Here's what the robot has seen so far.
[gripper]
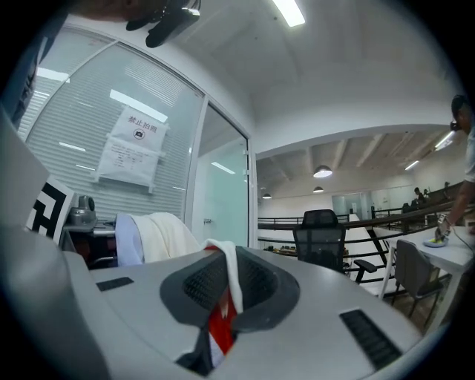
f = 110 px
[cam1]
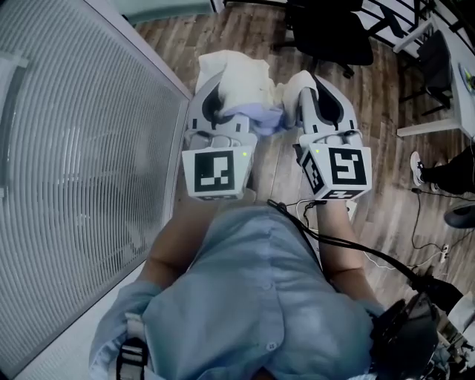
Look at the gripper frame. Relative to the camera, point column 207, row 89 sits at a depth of 94.9 cm.
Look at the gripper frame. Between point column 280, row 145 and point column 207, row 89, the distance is 118.4 cm.
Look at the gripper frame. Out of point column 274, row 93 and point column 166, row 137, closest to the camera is point column 166, row 137.
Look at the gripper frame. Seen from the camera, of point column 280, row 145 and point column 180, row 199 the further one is point column 280, row 145.
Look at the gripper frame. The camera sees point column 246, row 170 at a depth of 149.9 cm.
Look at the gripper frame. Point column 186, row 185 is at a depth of 75.4 cm.
